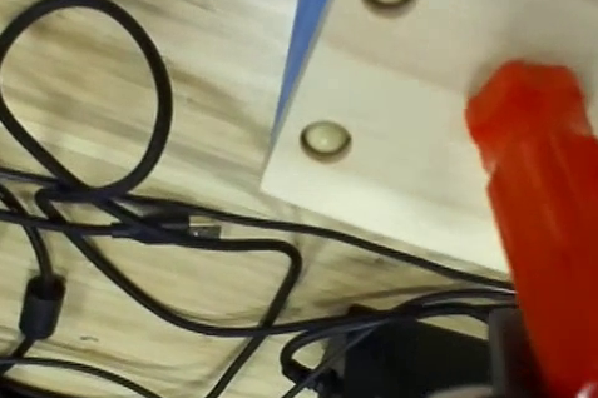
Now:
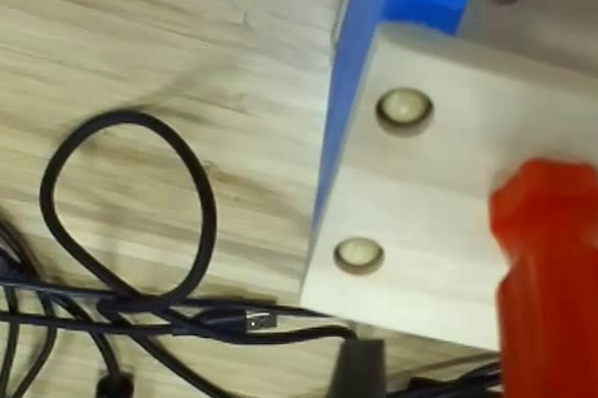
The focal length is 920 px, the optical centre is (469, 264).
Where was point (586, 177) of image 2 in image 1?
[567, 81]
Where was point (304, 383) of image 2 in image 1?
[241, 301]
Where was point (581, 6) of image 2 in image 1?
out of view
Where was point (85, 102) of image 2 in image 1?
out of view
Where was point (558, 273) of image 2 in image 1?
[533, 163]
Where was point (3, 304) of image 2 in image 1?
out of view
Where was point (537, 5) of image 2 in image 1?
out of view
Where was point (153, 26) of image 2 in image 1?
out of view
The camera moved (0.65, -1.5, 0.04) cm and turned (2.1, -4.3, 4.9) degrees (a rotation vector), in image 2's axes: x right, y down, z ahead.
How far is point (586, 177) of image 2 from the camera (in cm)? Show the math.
In image 1: (567, 81)
Lens distortion: small
Without the rotation = (567, 81) rotated by (-2.1, 4.3, -4.9) degrees = (622, 103)
Parallax in y = 103 - 177 = -74 px
Pixels from centre = 103 - 264 = -161 px
Depth = (focal length * move down - pixels from centre * move ahead) / parallax = (920 * (-1.5) - (-161) * 0.04) / (-74) = (-1380 - (-6.44)) / (-74) = -1373.56 / (-74) = 18.6 cm
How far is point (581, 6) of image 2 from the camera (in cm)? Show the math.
In image 1: out of view, so can't triangulate
Estimated depth: about 28.2 cm
